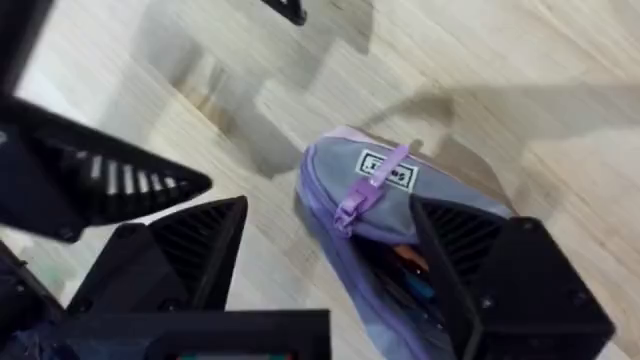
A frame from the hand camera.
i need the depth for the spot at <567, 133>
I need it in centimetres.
25.9 centimetres

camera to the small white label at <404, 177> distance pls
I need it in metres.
0.241 metres

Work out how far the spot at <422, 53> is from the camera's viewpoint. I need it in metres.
0.279 metres

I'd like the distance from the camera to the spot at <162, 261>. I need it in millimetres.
125 millimetres

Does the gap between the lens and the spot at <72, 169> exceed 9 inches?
no

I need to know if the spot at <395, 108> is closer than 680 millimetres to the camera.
yes

